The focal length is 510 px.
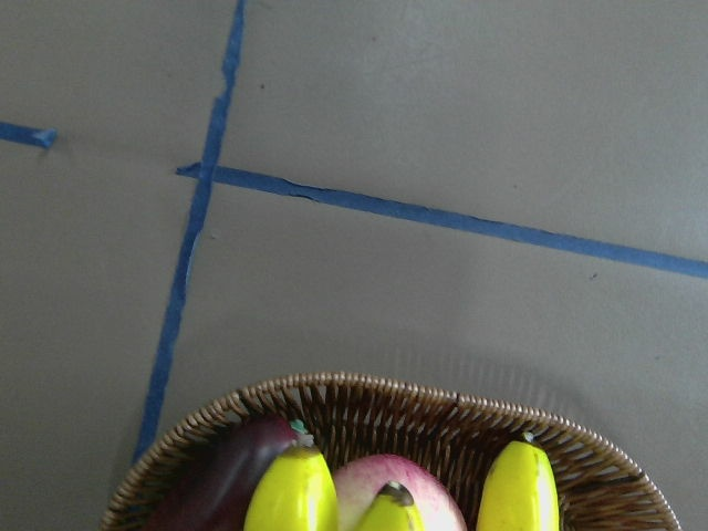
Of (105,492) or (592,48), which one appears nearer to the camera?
(105,492)

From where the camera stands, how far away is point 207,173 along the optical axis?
0.30m

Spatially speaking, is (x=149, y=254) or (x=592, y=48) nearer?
(x=149, y=254)

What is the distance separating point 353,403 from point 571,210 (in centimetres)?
17.9

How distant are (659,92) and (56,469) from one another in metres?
0.43

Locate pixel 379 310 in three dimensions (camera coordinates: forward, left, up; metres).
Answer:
(0.307, -0.015, -0.028)

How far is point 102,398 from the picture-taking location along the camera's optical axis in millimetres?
293

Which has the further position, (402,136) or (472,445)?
(402,136)

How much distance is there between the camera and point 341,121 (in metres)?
0.31

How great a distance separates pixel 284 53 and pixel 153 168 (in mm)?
105

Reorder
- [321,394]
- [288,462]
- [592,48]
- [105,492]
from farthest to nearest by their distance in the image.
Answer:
[592,48], [105,492], [321,394], [288,462]

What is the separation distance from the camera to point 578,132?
321 mm

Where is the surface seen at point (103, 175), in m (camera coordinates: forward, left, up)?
(0.299, 0.147, 0.052)

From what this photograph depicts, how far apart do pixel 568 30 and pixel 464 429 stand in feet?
0.84

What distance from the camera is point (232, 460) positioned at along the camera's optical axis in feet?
0.78

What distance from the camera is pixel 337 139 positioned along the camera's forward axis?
1.017 ft

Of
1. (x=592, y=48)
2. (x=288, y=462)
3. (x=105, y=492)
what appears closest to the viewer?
(x=288, y=462)

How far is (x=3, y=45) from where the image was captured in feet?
0.98

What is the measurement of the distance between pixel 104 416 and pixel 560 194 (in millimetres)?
302

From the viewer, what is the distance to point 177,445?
0.25 metres

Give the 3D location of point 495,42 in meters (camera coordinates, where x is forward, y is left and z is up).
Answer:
(0.321, -0.088, 0.139)

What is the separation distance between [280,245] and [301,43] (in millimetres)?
124

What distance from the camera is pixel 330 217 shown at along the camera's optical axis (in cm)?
30.7
